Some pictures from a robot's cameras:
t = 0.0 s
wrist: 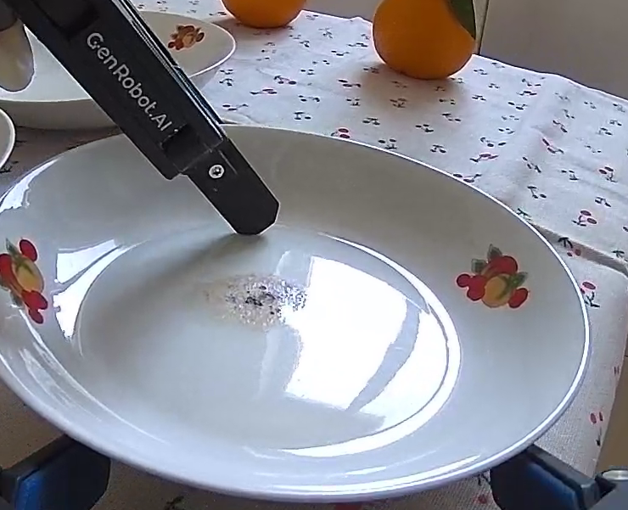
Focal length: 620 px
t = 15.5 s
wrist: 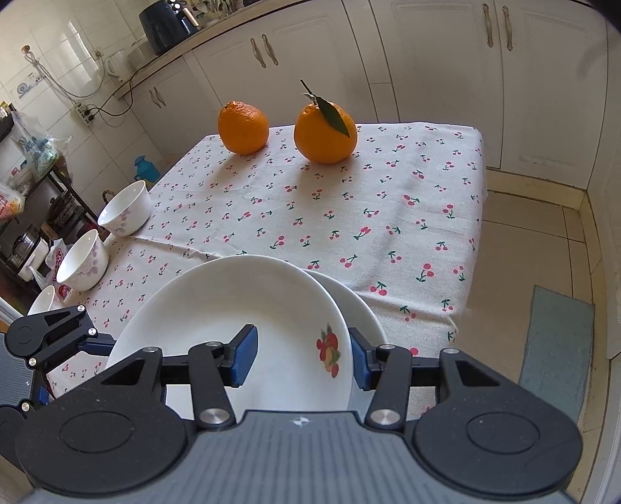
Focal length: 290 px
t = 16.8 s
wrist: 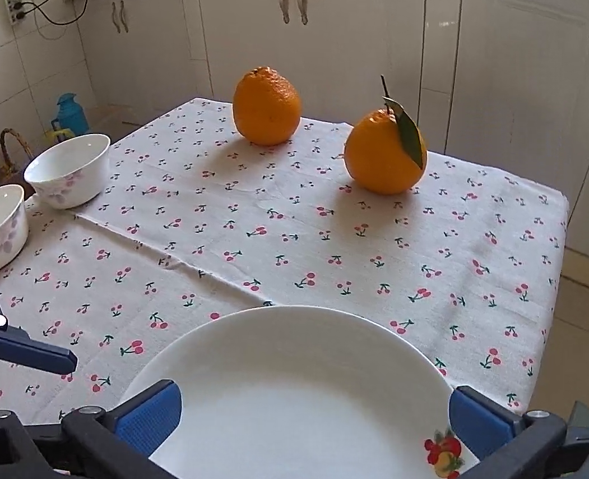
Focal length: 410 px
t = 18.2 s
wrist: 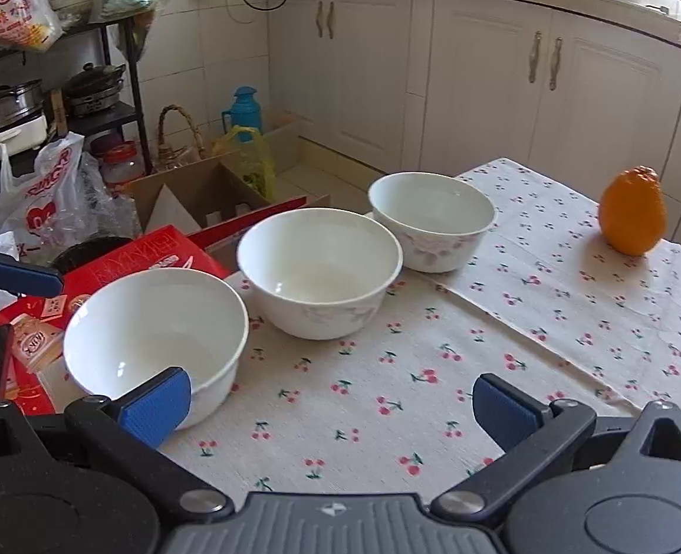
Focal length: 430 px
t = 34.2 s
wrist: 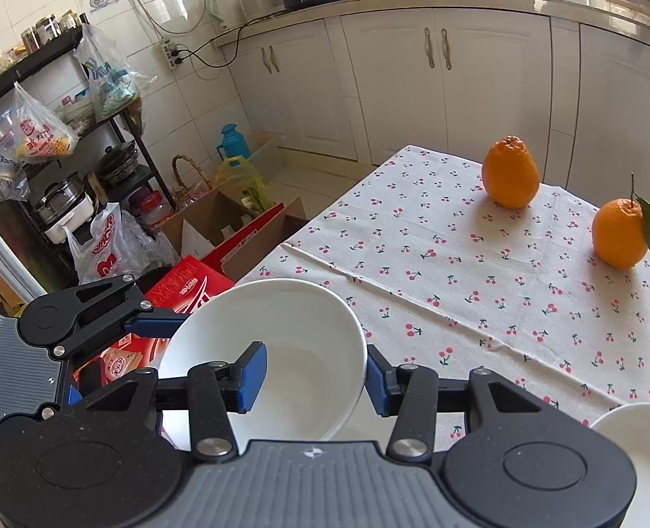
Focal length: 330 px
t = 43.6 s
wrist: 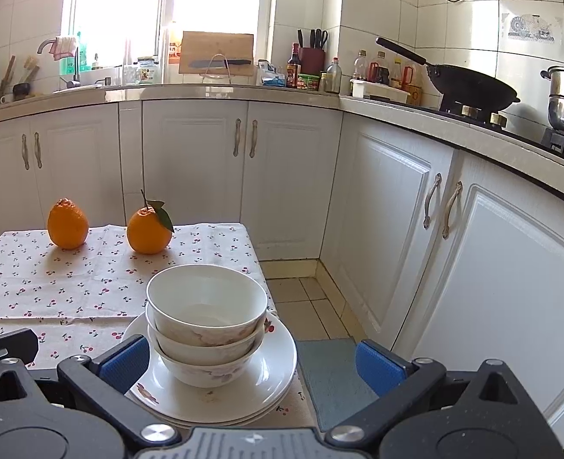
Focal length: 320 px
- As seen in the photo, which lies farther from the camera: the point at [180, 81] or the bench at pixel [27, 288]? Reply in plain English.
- Given the point at [180, 81] and the bench at pixel [27, 288], the farther one from the lens is the point at [180, 81].
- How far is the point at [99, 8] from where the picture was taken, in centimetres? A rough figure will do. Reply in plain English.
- In camera coordinates, the point at [99, 8] has a depth of 120 centimeters.
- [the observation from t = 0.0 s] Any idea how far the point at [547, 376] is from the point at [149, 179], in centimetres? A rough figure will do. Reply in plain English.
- The point at [149, 179] lies at a distance from the point at [547, 376] of about 14 centimeters.
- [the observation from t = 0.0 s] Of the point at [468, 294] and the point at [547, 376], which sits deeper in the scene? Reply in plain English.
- For the point at [468, 294] versus the point at [547, 376], the deeper object is the point at [468, 294].
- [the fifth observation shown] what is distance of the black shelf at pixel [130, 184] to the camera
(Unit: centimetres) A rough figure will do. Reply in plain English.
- Relative to the camera, the black shelf at pixel [130, 184] sits at a depth of 122 centimeters.
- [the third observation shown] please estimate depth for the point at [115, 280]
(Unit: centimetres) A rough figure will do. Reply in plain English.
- From where the picture was taken, the point at [115, 280] is about 34 centimeters away.
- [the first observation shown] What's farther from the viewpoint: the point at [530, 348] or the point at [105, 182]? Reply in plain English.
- Checking the point at [530, 348] against the point at [105, 182], the farther from the camera turns out to be the point at [105, 182].
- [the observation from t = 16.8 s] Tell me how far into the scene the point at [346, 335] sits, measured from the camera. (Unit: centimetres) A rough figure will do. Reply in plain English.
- From where the picture was taken, the point at [346, 335] is about 20 centimeters away.
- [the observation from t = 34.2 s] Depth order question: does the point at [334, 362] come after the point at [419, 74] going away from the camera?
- No
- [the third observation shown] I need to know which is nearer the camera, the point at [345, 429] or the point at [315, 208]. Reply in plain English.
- Out of the point at [345, 429] and the point at [315, 208], closest to the camera is the point at [345, 429].
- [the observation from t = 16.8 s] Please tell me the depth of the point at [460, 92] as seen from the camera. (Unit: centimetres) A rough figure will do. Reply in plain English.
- Measured from the camera, the point at [460, 92] is 93 centimeters away.
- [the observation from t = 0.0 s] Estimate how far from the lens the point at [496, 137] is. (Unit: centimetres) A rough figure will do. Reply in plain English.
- The point at [496, 137] appears at a camera distance of 39 centimeters.
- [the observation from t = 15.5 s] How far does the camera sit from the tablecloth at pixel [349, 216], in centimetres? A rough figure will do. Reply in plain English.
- Relative to the camera, the tablecloth at pixel [349, 216] sits at a depth of 29 centimeters.
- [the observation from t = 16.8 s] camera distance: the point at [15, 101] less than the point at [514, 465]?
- No
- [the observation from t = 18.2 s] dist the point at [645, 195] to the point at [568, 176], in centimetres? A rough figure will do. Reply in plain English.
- The distance of the point at [645, 195] from the point at [568, 176] is about 76 centimeters.
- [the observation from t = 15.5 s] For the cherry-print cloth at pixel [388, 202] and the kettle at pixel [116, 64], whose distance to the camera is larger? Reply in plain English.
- Looking at the cherry-print cloth at pixel [388, 202] and the kettle at pixel [116, 64], the one further back is the kettle.
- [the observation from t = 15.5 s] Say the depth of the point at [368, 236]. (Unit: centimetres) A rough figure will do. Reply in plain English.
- From the look of it, the point at [368, 236] is 26 centimeters from the camera.
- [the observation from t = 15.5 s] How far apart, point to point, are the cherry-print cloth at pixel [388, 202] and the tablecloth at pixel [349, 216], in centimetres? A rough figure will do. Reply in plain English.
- Measured point to point, the cherry-print cloth at pixel [388, 202] and the tablecloth at pixel [349, 216] are 4 centimeters apart.
